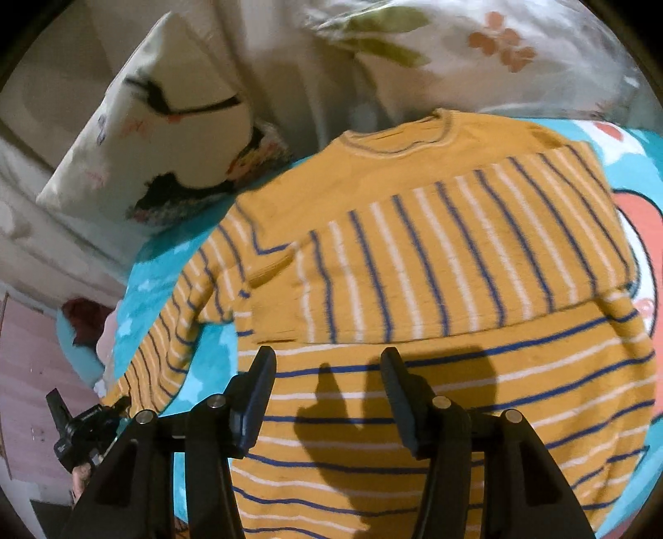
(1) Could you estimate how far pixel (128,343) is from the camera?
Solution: That's 29.2 centimetres.
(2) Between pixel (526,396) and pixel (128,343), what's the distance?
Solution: It comes to 46.0 centimetres.
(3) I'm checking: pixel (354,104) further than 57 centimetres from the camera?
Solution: No.
